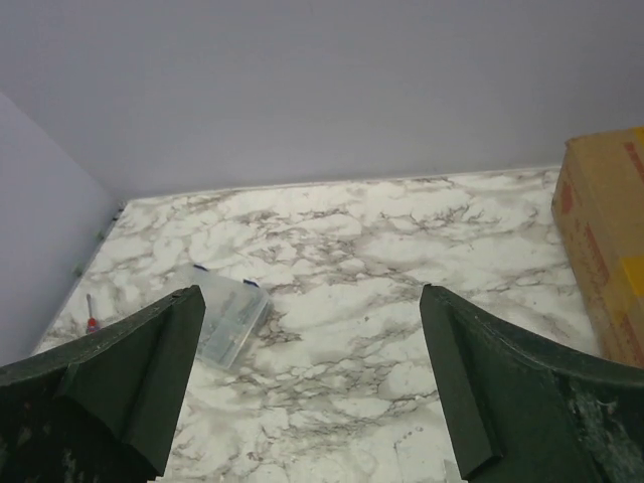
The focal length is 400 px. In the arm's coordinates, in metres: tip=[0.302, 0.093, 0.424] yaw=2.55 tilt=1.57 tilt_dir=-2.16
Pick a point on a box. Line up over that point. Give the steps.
Box: pixel (598, 203)
Going straight down, the gripper lands at: (425, 482)
Error right in the image ≈ 0.244 m
Error up in the image ≈ 0.232 m
Image right, in the arm's axes = (cos(yaw), sin(yaw)) = (cos(2.55), sin(2.55)) = (-0.830, 0.558)
Image up, in the arm's axes = (-sin(yaw), cos(yaw)) = (-0.558, -0.830)
Move = error right × image right + error up × image up = 0.244 × (-0.830, 0.558) + 0.232 × (-0.558, -0.830) = (-0.332, -0.056) m
Goal = tip + move = (0.302, 0.093) + (-0.332, -0.056) = (-0.030, 0.037) m
Distance to move = √((-0.332)² + (-0.056)²) = 0.337 m
Already lined up (within 0.02 m)? 0.337 ≥ 0.02, so no
